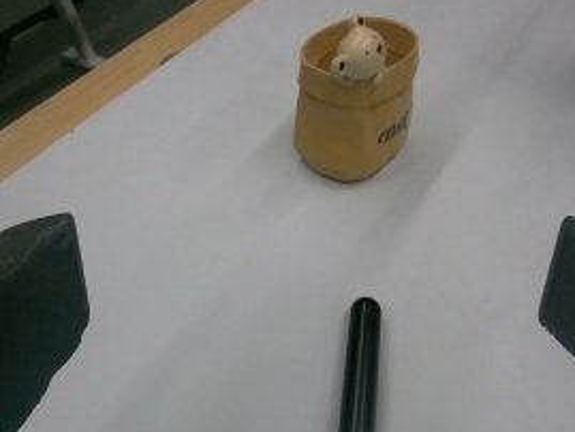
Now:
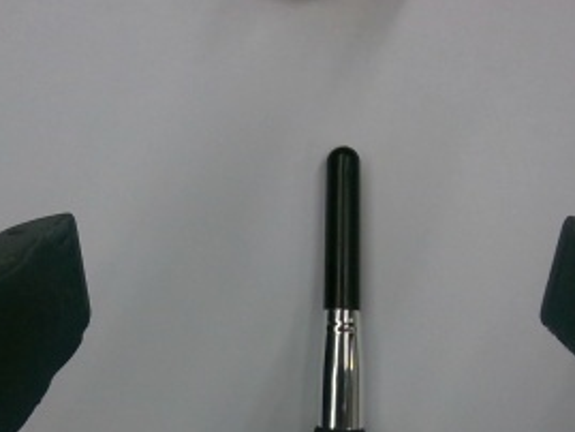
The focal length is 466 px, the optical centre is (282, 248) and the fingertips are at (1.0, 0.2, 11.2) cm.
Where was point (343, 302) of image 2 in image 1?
out of view
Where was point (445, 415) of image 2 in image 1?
out of view
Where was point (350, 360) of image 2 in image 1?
out of view
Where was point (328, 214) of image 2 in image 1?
[348, 354]
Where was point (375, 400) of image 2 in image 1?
out of view
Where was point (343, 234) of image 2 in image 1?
[361, 372]
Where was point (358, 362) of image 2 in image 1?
out of view
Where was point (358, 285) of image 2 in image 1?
[373, 425]
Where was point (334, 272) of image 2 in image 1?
[351, 407]
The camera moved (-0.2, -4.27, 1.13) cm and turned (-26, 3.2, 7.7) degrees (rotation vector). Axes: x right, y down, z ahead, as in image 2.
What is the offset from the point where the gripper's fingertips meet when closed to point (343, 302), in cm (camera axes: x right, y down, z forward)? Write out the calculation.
Same point in image 1: out of view, so can't triangulate
Depth by eye ≈ 20.7 cm
Right of the camera = (x - centre x) × depth / focal length = (343 - 282) × 20.7 / 466 = 2.7 cm
Down from the camera = (y - centre y) × depth / focal length = (302 - 248) × 20.7 / 466 = 2.4 cm
From the fingertips = (right, down, depth) - fingertips = (2.7, 2.4, 20.7) - (1.0, 0.2, 11.2) = (1.7, 2.2, 9.5) cm
Would the fingertips close on that exact spot? no
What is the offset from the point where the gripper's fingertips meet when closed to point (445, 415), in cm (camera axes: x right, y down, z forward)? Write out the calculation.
Same point in image 1: out of view, so can't triangulate
Depth by eye ≈ 20.8 cm
Right of the camera = (x - centre x) × depth / focal length = (445 - 282) × 20.8 / 466 = 7.3 cm
Down from the camera = (y - centre y) × depth / focal length = (415 - 248) × 20.8 / 466 = 7.5 cm
From the fingertips = (right, down, depth) - fingertips = (7.3, 7.5, 20.8) - (1.0, 0.2, 11.2) = (6.3, 7.3, 9.6) cm
Would the fingertips close on that exact spot? no
